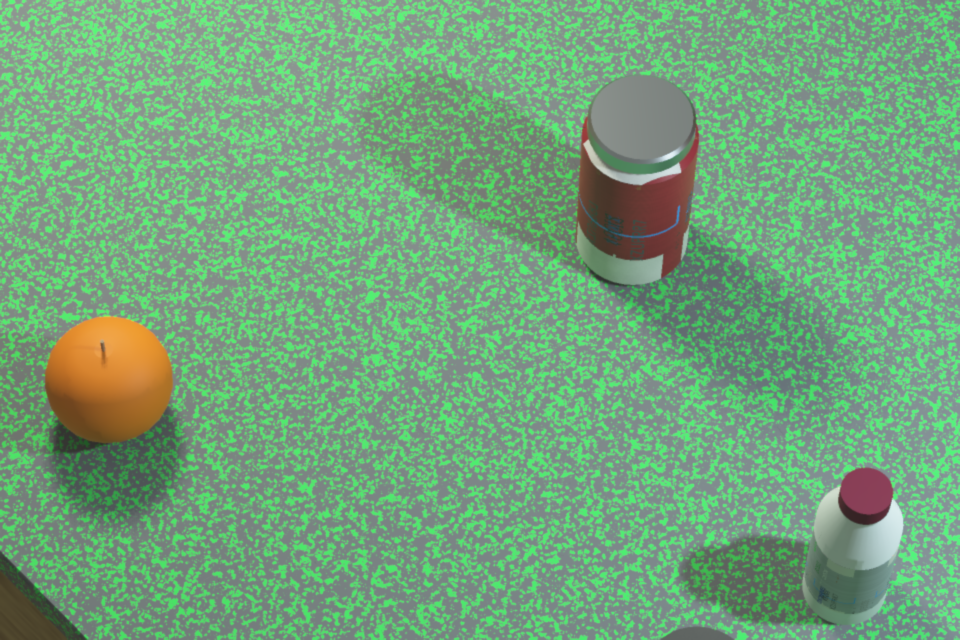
the point at (625, 32) to the bottle seen at (853, 548) straight line - 0.5 m
the bottle seen at (853, 548) camera depth - 1.8 m
the jar seen at (636, 179) distance from lens - 1.9 m
depth of the point at (728, 166) - 2.1 m
spatial distance the point at (279, 52) to the point at (47, 385) - 0.3 m
distance from the jar seen at (636, 179) to the point at (83, 397) - 0.4 m
